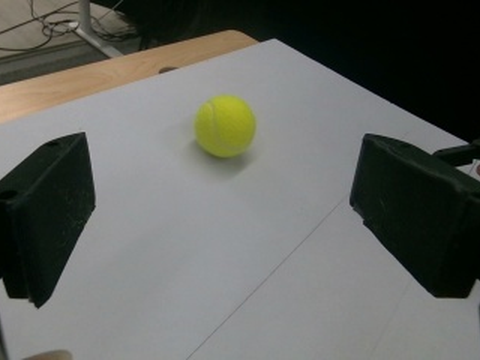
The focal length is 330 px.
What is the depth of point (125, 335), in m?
0.222
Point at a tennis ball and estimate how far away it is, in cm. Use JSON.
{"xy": [225, 123], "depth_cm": 32.6}
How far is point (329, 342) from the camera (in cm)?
24.6
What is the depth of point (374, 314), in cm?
27.0
